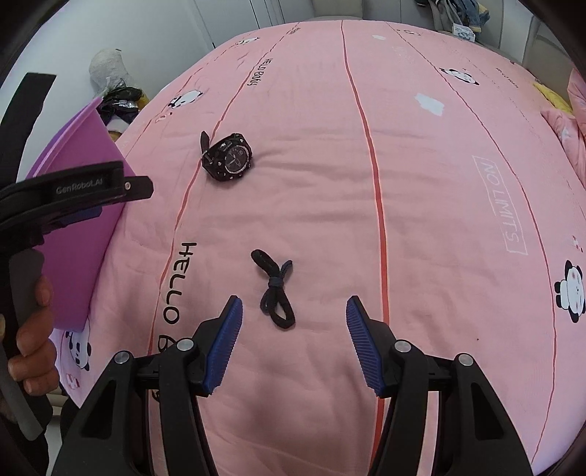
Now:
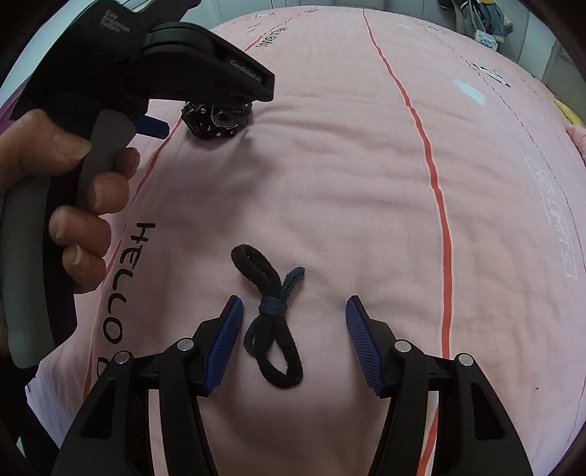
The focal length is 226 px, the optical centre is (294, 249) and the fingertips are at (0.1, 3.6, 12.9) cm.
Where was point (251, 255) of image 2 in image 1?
[262, 256]
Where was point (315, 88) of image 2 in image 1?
[296, 131]
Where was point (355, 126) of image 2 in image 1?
[325, 162]
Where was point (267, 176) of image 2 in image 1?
[267, 206]
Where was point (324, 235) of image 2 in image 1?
[304, 241]
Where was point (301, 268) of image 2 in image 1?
[290, 260]
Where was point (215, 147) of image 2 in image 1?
[231, 186]
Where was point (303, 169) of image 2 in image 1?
[290, 200]
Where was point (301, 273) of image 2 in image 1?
[290, 263]
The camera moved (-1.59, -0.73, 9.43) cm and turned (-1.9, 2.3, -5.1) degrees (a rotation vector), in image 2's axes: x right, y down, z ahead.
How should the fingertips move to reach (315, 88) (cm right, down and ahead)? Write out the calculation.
Match in image 1: (296, 131)
Lens distortion: too large to triangulate
Depth ≈ 20.1 cm
Right of the camera ≈ 2.3 cm
Down from the camera ≈ -17.8 cm
From the fingertips = (right, down, depth) − fingertips = (2.3, -17.8, 20.1) − (0.1, 3.6, 12.9) = (2.2, -21.4, 7.2) cm
Between the fingers? no
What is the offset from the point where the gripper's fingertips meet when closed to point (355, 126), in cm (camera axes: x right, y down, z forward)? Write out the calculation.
Match in image 1: (325, 162)
Lens distortion: too large to triangulate
Depth ≈ 16.8 cm
Right of the camera ≈ 5.2 cm
Down from the camera ≈ -10.6 cm
From the fingertips = (right, down, depth) − fingertips = (5.2, -10.6, 16.8) − (0.1, 3.6, 12.9) = (5.1, -14.2, 3.9) cm
Between the fingers? no
